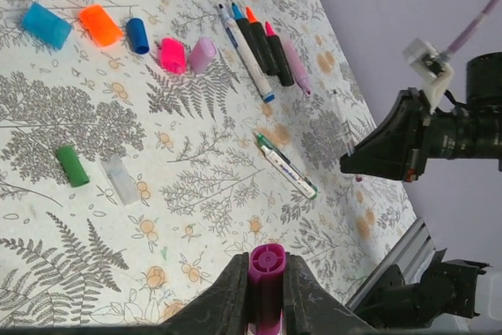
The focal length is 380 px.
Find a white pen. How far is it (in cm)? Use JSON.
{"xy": [247, 55], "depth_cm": 49.3}
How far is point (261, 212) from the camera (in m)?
0.44
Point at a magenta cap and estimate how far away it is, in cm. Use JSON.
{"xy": [267, 264], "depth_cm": 12.4}
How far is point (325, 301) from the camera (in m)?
0.09
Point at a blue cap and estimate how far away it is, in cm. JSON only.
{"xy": [135, 26], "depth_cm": 36.7}
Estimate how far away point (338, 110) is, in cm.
66.7
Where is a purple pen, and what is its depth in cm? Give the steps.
Pixel: (293, 57)
Edge pixels: (285, 38), (308, 94)
Apparent size = sqrt((308 - 285)**2 + (94 - 38)**2) = 61 px
True size ~ 9.2 cm
Distance = focal length * true size / apparent size = 380 * 9.2 / 61 = 57.3 cm
